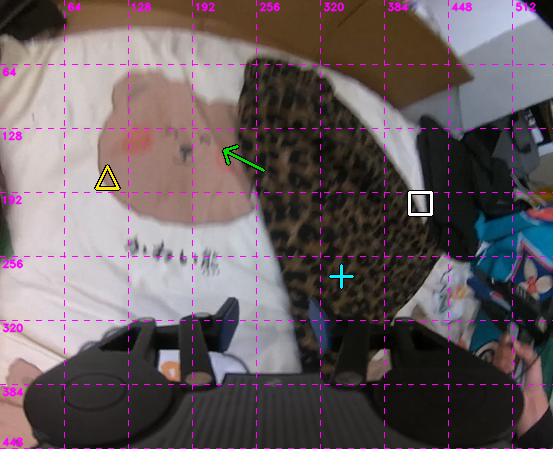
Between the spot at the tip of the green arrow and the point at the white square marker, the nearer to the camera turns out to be the spot at the tip of the green arrow.
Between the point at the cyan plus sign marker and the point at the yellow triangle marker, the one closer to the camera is the point at the yellow triangle marker.
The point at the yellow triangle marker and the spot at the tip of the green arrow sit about thirteen centimetres from each other.
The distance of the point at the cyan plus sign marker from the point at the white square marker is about twenty-three centimetres.
